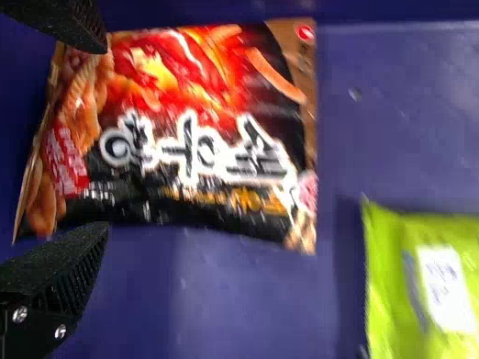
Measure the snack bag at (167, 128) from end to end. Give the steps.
Real size ≈ 18.8 cm
Endpoints: (41, 122), (314, 136)
Apparent size = √((314 − 41)² + (136 − 122)²) = 273 px
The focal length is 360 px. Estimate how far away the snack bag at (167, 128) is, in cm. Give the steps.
Depth = focal length × real size / apparent size = 360 × 18.8 / 273 = 24.8 cm
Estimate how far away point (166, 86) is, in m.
0.244
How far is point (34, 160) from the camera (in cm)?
24.5
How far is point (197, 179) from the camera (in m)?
0.241
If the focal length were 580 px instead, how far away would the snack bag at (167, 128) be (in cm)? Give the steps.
Depth = focal length × real size / apparent size = 580 × 18.8 / 273 = 39.9 cm
